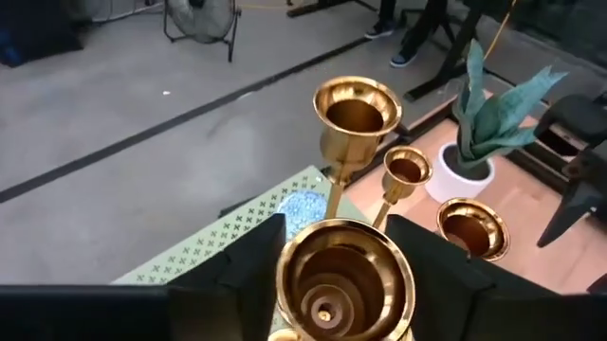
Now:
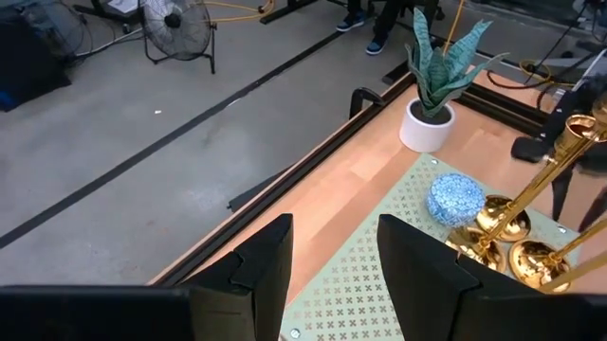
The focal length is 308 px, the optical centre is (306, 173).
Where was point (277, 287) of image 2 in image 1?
on the gripper
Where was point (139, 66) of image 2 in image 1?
[155, 42]
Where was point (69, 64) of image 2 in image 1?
[84, 29]
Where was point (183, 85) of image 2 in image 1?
[197, 69]
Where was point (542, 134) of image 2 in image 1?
[593, 208]
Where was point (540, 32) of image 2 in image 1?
[575, 71]
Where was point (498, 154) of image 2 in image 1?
[533, 223]
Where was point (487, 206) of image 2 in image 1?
hidden
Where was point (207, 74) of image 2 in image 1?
[223, 61]
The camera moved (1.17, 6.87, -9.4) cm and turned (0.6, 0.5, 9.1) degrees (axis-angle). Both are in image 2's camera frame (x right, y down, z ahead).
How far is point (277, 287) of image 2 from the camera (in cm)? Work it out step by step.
In image 1: it moves with the camera, so can't triangulate
Estimated depth ≈ 7.9 cm
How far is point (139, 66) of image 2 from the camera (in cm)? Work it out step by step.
In image 1: (155, 42)
Lens distortion: small
Without the rotation = (155, 42) rotated by (-0.6, -0.5, -9.1) degrees = (134, 71)
Parallax in x = 134 - 139 = -5 px, too small to triangulate
Estimated depth ≈ 237.7 cm
